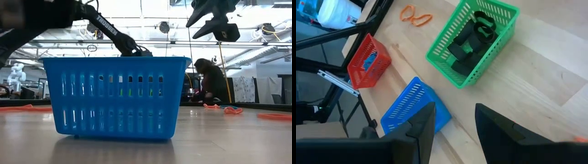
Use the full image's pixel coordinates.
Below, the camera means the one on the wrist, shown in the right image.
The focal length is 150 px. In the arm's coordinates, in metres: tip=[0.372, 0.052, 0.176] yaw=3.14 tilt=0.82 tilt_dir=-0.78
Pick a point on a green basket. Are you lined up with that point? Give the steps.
Green basket: pixel (471, 41)
Going straight down, the gripper lands at: (513, 109)
Error right in the picture: about -0.051 m
Error up in the picture: about 0.123 m
Picture right, in the arm's axes = (cos(yaw), sin(yaw)) = (cos(3.14), sin(3.14)) = (-1.000, 0.002)
Picture up, in the arm's axes = (-sin(yaw), cos(yaw)) = (-0.002, -1.000)
Move = error right * picture right + error up * picture up = -0.051 * (-1.000, 0.002) + 0.123 * (-0.002, -1.000) = (0.051, -0.123) m
Goal = tip + move = (0.372, 0.052) + (0.051, -0.123) = (0.423, -0.071) m
Distance to move = sqrt(0.051^2 + (-0.123)^2) = 0.133 m
Lined up (within 0.02 m)? 0.133 >= 0.02, so no
